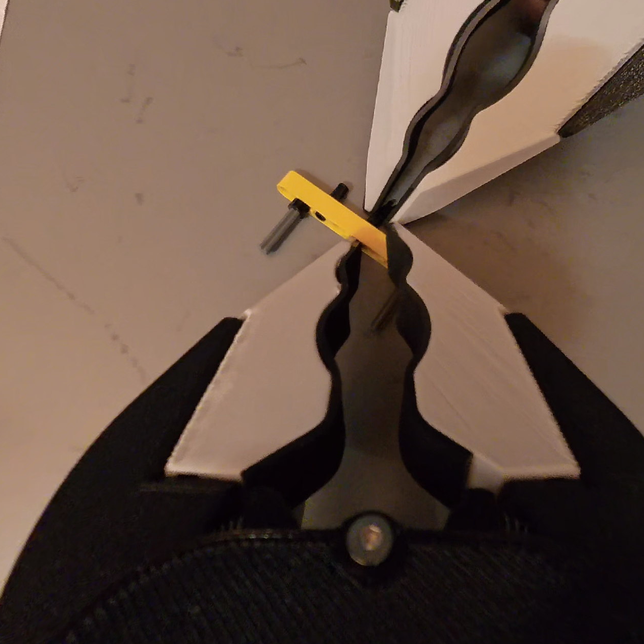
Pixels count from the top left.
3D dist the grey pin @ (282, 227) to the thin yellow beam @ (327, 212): 0.017 metres.
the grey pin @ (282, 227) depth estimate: 0.151 metres.
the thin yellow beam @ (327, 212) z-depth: 0.148 metres.
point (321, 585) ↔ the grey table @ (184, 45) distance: 0.189 metres.
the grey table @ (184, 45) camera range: 0.163 metres.
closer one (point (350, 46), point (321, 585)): Point (321, 585).
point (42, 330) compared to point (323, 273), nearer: Point (323, 273).
